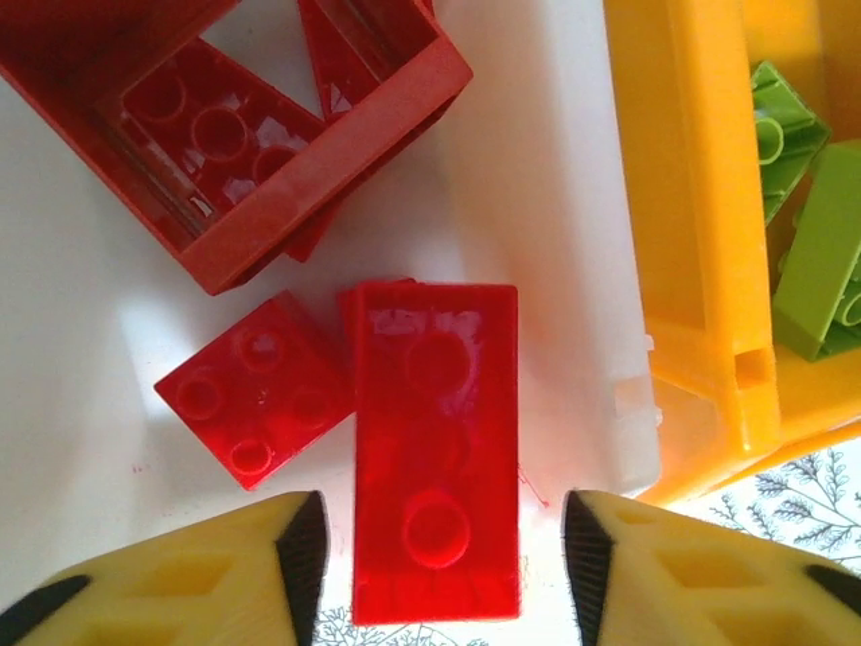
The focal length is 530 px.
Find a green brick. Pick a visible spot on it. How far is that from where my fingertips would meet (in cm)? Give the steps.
Where the fingertips would meet: pixel (445, 515), depth ≈ 9.4 cm
Green brick: pixel (817, 299), depth ≈ 15.6 cm
Ahead = object depth - fingertip depth = 15.6 - 9.4 = 6.2 cm
Right of the fingertips ≈ 11.3 cm
Down from the fingertips ≈ -4.2 cm
Distance = √(ahead² + right² + down²) = √(6.2² + 11.3² + (-4.2)²) = 13.6 cm
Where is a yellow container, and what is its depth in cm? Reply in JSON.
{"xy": [682, 54], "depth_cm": 8.7}
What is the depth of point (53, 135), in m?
0.136
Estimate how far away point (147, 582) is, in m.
0.064
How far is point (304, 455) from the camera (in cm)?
15.8
